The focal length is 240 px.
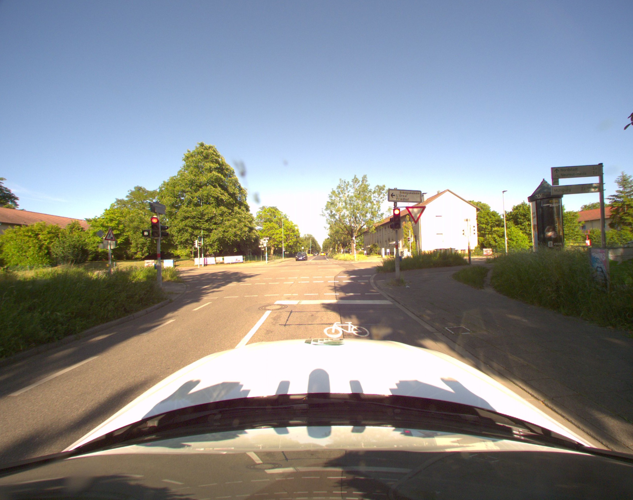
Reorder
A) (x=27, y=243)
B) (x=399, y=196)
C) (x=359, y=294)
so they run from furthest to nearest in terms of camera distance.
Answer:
1. (x=27, y=243)
2. (x=399, y=196)
3. (x=359, y=294)

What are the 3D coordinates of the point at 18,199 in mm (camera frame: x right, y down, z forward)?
(-65751, -10656, 51524)

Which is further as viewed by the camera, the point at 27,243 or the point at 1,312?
the point at 27,243

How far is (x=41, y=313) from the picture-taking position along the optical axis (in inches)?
163

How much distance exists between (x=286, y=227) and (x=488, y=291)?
4775cm

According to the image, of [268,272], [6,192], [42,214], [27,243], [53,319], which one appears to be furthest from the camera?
[6,192]

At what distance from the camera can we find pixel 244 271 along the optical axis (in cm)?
2008

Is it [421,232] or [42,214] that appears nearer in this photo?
[421,232]

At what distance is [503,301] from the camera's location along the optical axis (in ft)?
20.0

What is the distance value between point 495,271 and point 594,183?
313 cm

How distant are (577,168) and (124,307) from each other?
440 inches

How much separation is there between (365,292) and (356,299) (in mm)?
1345

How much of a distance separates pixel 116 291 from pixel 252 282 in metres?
5.96

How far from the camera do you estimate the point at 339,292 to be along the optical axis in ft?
27.1

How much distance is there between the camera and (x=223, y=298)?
26.0 ft

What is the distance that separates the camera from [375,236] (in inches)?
2375

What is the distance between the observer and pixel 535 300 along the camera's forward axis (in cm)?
565

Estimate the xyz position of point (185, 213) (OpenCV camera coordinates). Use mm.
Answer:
(-16483, -4241, 28753)

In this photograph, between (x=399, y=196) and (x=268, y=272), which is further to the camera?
(x=268, y=272)

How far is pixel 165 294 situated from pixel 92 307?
244 centimetres

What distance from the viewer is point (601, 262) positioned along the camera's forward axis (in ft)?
16.4

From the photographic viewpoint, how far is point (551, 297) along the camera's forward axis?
17.4 feet

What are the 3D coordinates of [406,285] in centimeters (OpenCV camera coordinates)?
(327, 141, 913)
